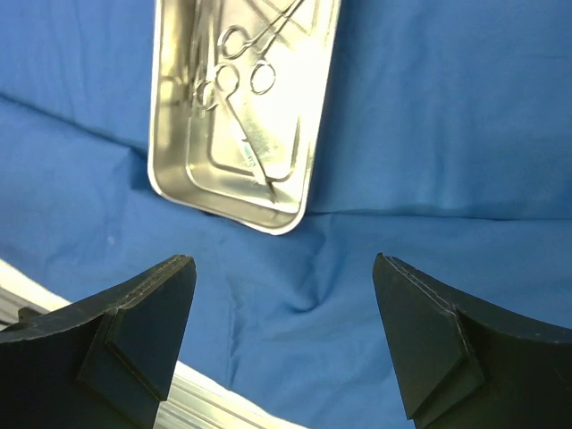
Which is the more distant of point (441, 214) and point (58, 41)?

Point (58, 41).

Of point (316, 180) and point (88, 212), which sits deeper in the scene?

Point (88, 212).

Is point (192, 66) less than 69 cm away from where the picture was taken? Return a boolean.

True

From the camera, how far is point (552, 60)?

21.2 cm.

